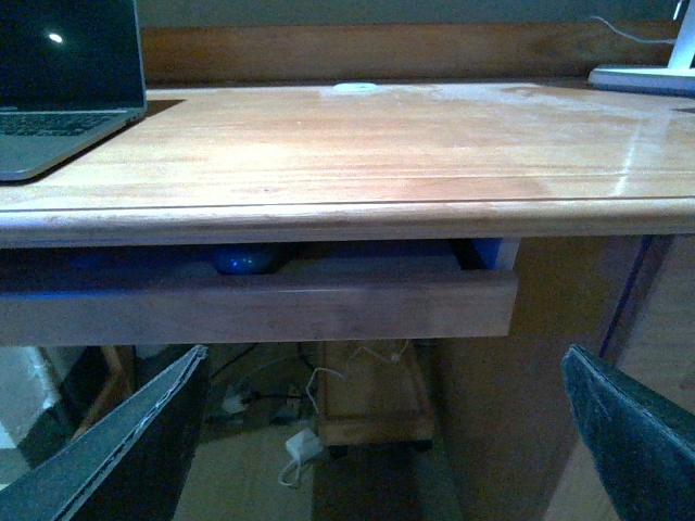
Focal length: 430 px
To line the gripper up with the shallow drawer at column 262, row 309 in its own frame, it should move 7 centimetres left and 11 centimetres down.
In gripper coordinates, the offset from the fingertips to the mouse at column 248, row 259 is 8 centimetres left, 8 centimetres down and 19 centimetres forward.
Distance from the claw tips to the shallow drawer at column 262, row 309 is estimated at 22 centimetres.
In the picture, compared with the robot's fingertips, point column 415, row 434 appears lower.
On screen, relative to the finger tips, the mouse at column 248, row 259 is higher.
